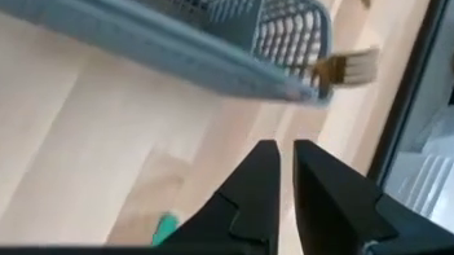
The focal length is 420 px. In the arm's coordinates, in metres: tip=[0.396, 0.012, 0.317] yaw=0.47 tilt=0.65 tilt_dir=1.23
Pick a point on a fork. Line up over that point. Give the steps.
Fork: pixel (348, 65)
Spot straight below the gripper: (88, 135)
Offset right in the image ≈ 0.167 m
Offset up in the image ≈ 0.057 m
Image right, in the arm's axes = (cos(yaw), sin(yaw)) = (cos(0.47), sin(0.47)) = (0.892, 0.453)
Image up, in the arm's axes = (-sin(yaw), cos(yaw)) = (-0.453, 0.892)
Move = offset right * image right + offset up * image up = 0.167 * (0.892, 0.453) + 0.057 * (-0.453, 0.892) = (0.123, 0.126) m
Target = tip + move = (0.396, 0.012) + (0.123, 0.126) = (0.519, 0.138) m
Distance to move = sqrt(0.123^2 + 0.126^2) = 0.176 m
Lined up to begin with (within 0.02 m)? 0.176 >= 0.02, so no
